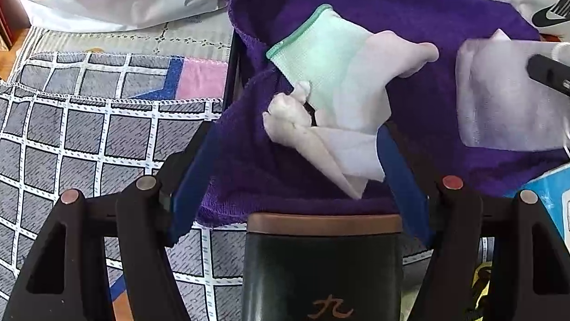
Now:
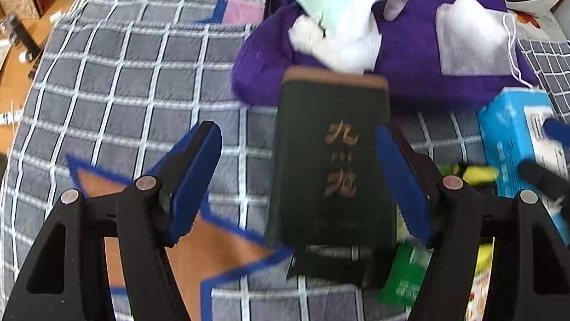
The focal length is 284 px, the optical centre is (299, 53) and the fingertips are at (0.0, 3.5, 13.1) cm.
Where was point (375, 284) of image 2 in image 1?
out of view
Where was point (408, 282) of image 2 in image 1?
out of view
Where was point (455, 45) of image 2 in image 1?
[483, 104]
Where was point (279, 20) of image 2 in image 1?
[250, 98]
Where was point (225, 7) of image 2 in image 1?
[180, 70]
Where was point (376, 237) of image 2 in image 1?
out of view
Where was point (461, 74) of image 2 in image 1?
[490, 147]
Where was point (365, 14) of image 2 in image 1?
[373, 90]
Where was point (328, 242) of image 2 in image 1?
out of view
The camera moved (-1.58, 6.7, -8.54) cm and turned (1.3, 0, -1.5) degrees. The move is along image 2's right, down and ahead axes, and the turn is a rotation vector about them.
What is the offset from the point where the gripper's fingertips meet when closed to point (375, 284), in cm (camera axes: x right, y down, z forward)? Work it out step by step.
Same point in image 1: out of view, so can't triangulate
Estimated depth ≈ 16.0 cm
Right of the camera ≈ 6.0 cm
Down from the camera ≈ 18.0 cm
From the fingertips = (right, down, depth) - fingertips = (6.0, 18.0, 16.0) - (0.0, 3.5, 13.1) = (6.0, 14.5, 2.9) cm
Between the fingers? no
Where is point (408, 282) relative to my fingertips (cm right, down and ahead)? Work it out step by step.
Same point in image 1: out of view, so can't triangulate
Estimated depth ≈ 15.4 cm
Right of the camera ≈ 8.5 cm
Down from the camera ≈ 17.8 cm
From the fingertips = (right, down, depth) - fingertips = (8.5, 17.8, 15.4) - (0.0, 3.5, 13.1) = (8.5, 14.3, 2.3) cm
Between the fingers? no
